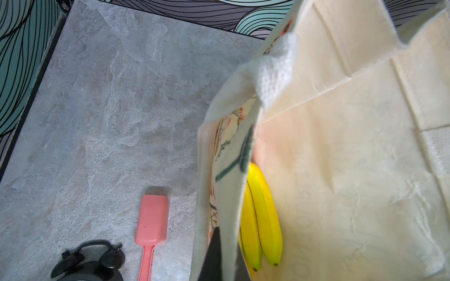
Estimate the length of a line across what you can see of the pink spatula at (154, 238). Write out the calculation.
Actual span ≈ 5.0 cm
Edges: (135, 237), (166, 239)
Span in the image = √((166 - 135)² + (239 - 237)²) = 31 px
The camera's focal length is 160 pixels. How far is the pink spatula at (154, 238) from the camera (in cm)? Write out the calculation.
Depth = focal length · actual span / span in the image = 160 · 5.0 / 31 = 25.8 cm
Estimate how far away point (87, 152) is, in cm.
30.2
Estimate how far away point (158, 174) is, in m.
0.317
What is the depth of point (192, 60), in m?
0.410
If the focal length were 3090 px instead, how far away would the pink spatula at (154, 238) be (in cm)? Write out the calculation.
Depth = focal length · actual span / span in the image = 3090 · 5.0 / 31 = 498.4 cm
